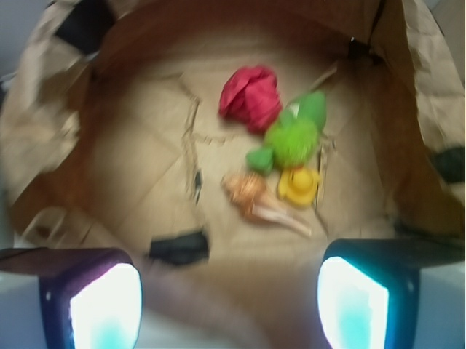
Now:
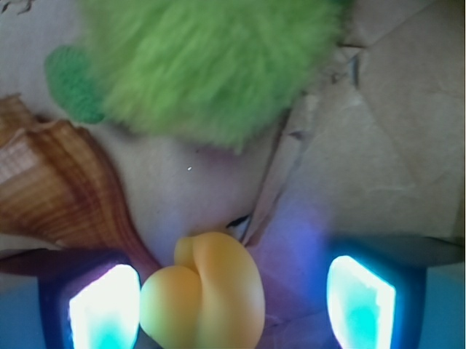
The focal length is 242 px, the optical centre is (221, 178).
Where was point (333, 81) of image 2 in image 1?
[329, 149]
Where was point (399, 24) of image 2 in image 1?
[342, 128]
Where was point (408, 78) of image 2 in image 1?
[350, 143]
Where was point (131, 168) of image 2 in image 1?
[273, 188]
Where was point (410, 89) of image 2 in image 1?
[351, 146]
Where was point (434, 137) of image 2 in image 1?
[364, 158]
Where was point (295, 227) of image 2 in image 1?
[330, 196]
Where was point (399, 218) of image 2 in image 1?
[362, 185]
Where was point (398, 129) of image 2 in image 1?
[352, 158]
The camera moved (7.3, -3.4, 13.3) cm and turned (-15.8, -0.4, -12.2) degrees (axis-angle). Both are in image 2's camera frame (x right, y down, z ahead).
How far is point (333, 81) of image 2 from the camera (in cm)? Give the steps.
In image 1: (329, 149)
Lens distortion: small
Without the rotation = (329, 149) rotated by (15.8, 0.4, 12.2) degrees = (349, 104)
Parallax in y = 104 - 81 = 23 px
Pixels from centre = 104 - 178 = -74 px
Depth = (focal length * move down - pixels from centre * move ahead) / parallax = (242 * (-3.4) - (-74) * 13.3) / 23 = (-822.8 - (-984.2)) / 23 = 161.4 / 23 = 7.0 cm
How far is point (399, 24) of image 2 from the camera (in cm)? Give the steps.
In image 1: (342, 128)
Lens distortion: too large to triangulate
Depth: about 5.8 cm
